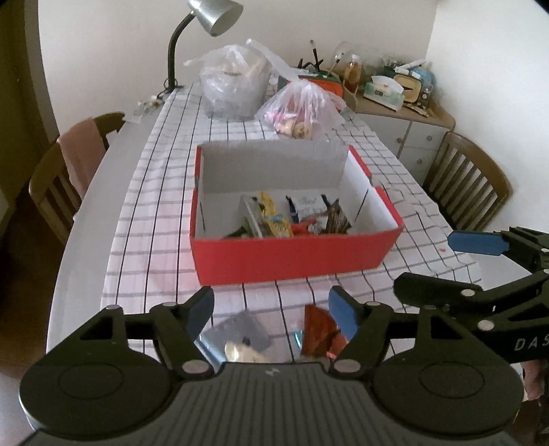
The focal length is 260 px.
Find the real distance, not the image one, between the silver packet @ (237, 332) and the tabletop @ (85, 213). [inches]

15.1 inches

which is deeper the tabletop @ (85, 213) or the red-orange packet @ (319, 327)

the tabletop

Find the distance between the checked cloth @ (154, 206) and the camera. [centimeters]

44.3 centimeters

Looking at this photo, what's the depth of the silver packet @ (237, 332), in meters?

0.293 meters

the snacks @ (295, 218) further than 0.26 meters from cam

yes

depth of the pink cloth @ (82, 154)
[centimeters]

63.3 centimeters

